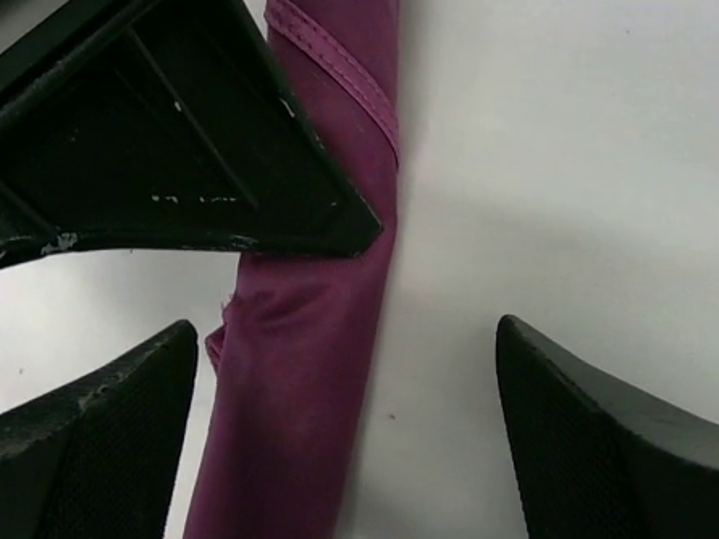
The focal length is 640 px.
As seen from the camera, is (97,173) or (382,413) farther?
(382,413)

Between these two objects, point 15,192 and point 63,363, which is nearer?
point 15,192

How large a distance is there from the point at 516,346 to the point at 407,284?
4.4 cm

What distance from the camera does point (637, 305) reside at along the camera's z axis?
5.50 inches

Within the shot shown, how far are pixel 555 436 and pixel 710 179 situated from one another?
6.9 cm

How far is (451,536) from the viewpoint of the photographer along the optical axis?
154mm

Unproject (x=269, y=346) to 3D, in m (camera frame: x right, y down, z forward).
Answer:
(-0.023, 0.019, 0.160)

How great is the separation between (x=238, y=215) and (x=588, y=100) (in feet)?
0.29

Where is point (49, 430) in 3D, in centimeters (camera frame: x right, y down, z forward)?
(-4.2, 2.2, 8.4)

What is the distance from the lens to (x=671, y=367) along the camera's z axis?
0.439 feet

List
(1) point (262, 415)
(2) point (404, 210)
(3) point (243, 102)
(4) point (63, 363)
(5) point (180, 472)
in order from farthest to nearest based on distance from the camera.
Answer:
(4) point (63, 363), (5) point (180, 472), (2) point (404, 210), (1) point (262, 415), (3) point (243, 102)

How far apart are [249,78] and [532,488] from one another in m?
0.10

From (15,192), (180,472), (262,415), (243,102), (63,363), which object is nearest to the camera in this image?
(15,192)

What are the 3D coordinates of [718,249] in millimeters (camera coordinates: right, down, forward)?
(75, -4, 133)

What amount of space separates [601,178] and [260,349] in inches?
3.64

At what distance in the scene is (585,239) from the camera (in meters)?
0.15

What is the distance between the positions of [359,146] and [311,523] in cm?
9.7

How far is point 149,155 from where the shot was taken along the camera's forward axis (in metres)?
0.13

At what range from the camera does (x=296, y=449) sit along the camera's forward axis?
0.517 feet

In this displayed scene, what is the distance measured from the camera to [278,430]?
15.7cm

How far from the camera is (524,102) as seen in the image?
0.541 feet

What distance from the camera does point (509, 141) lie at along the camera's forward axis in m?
0.17

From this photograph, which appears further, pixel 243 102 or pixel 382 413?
pixel 382 413
